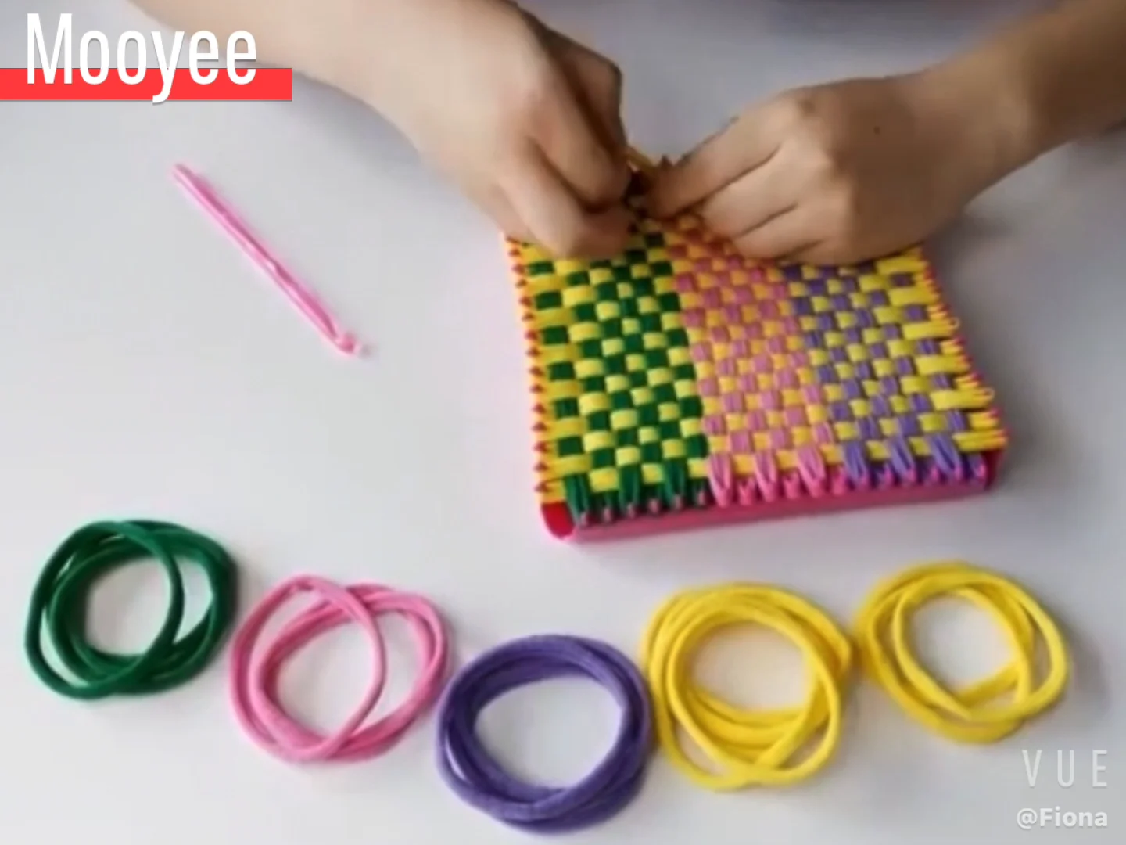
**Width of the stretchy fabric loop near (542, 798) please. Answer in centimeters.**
7.5 cm.

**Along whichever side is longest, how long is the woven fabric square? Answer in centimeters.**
18.0 cm.

